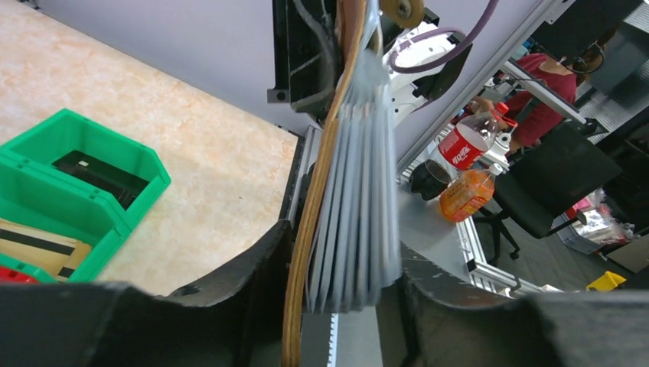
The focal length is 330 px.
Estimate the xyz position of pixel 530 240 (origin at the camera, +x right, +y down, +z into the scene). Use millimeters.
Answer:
(1877, 533, 3065)

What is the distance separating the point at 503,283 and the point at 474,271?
98mm

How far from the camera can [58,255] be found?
42.6cm

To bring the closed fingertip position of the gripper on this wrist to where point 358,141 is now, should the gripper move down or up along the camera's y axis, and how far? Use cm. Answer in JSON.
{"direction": "up", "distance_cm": 3.1}

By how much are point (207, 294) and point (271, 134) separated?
0.80 metres

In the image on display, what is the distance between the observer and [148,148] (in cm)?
52.8

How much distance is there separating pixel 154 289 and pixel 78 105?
395 mm

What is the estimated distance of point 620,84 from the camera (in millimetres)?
3920

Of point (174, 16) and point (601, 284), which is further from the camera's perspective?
point (601, 284)

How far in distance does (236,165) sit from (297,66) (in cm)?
53.1

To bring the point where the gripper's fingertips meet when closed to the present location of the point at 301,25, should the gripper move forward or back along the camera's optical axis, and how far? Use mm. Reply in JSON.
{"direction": "forward", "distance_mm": 60}

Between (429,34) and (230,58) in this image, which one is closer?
(429,34)

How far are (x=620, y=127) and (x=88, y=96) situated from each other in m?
5.15

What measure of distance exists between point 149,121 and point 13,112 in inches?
7.97

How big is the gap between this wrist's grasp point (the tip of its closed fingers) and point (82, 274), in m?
0.41

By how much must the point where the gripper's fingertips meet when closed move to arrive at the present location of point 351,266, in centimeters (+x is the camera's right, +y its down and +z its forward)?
(0.6, 0.2, -6.5)

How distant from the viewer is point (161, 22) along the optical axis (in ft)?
2.50

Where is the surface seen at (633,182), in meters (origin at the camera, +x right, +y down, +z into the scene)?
(3.583, -0.013, 3.858)

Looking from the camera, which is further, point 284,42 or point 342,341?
point 342,341

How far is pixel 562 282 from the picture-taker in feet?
9.28

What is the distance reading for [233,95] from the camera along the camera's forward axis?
2.826 ft

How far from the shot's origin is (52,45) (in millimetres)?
675

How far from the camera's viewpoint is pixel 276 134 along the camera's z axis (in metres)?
0.86

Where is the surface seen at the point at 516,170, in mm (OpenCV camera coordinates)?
(1502, -101, 2638)

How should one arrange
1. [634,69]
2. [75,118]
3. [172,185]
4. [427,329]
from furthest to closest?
[634,69] > [172,185] > [75,118] > [427,329]

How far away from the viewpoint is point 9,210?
0.44 metres

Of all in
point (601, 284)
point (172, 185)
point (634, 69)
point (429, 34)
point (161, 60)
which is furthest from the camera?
point (634, 69)
